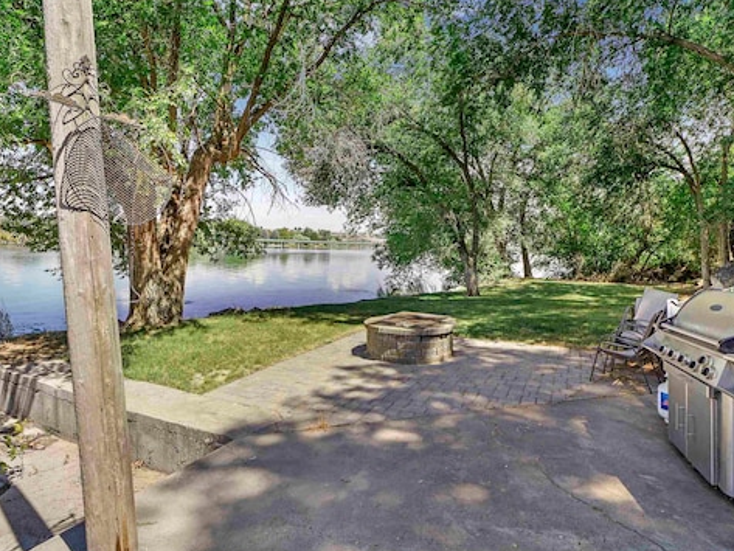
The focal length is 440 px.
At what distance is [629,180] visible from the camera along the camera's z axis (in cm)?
1419

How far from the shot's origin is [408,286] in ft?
68.9

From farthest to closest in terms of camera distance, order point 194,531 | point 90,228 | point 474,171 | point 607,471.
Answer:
point 474,171 > point 607,471 > point 194,531 > point 90,228

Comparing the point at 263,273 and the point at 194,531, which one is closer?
the point at 194,531

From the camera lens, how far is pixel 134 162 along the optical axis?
3328 millimetres

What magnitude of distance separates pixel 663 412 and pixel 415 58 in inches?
393

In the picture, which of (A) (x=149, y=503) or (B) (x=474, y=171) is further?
(B) (x=474, y=171)

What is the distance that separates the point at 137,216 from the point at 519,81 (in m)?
7.81

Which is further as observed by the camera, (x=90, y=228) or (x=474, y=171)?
(x=474, y=171)

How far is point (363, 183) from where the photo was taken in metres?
13.1

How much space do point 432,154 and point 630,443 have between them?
1188 cm

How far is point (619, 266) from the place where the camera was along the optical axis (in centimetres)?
2170

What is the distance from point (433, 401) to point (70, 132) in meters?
3.82

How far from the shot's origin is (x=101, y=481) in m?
2.27

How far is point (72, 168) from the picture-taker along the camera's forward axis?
84.1 inches

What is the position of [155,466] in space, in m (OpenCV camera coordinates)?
(-1.93, 1.75, 4.32)

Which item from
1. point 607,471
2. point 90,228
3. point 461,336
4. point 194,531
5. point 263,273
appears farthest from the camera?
point 263,273

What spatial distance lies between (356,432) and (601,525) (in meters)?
2.02

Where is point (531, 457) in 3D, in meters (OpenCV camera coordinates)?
(1.28, 1.40, 3.40)

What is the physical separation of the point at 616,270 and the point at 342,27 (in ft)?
63.3

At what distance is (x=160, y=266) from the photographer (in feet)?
29.7

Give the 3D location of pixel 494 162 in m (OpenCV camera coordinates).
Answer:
(4.75, -4.21, 15.86)

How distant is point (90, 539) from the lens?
7.54 feet
